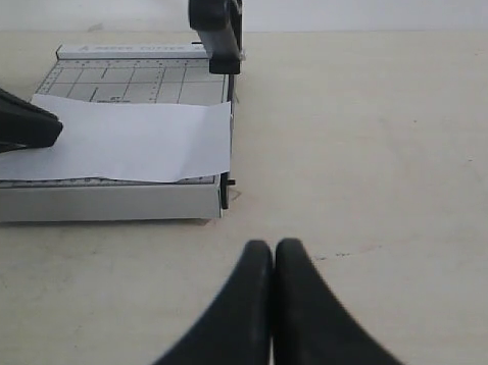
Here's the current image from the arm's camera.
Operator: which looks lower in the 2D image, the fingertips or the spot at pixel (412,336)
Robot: the spot at pixel (412,336)
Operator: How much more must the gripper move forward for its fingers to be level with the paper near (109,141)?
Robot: 27.7cm
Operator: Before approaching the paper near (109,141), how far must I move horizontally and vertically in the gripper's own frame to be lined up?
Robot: 12.7cm left; 6.6cm down
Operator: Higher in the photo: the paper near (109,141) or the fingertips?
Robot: the paper near (109,141)
